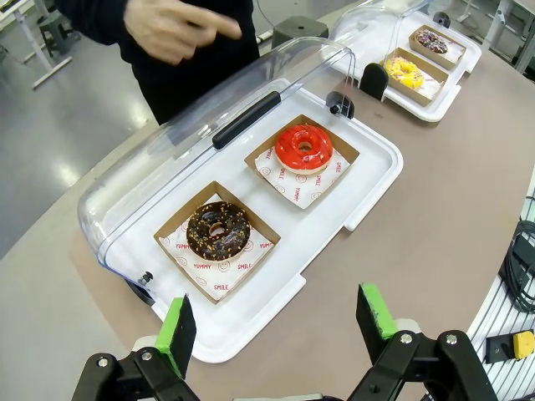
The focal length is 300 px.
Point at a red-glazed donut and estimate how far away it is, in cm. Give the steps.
Location: (303, 148)
Edges: (275, 149), (332, 149)
Apparent size = 332 - 275 = 57 px
True size ~ 9.2 cm
Distance from the camera = focal length * true size / apparent size = 300 * 9.2 / 57 = 48.4 cm
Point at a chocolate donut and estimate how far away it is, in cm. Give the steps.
Location: (226, 216)
Edges: (186, 230), (249, 230)
Apparent size = 249 - 186 = 63 px
True size ~ 9.2 cm
Distance from the camera = focal length * true size / apparent size = 300 * 9.2 / 63 = 43.8 cm
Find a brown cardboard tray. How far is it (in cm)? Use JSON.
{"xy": [214, 188], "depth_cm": 46.7}
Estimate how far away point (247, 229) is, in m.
0.426
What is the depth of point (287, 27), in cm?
151.1
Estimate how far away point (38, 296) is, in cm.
123.5
